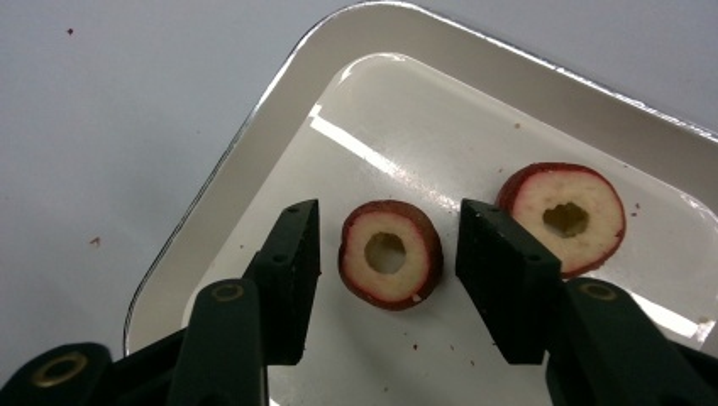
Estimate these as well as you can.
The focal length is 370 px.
Input: From this photo, how wide is the cored slice located at (390, 254)? [cm]
Output: About 2.7 cm.
Input: What distance separates the cored slice located at (390, 254) from the camera? [cm]
Output: About 10.1 cm.
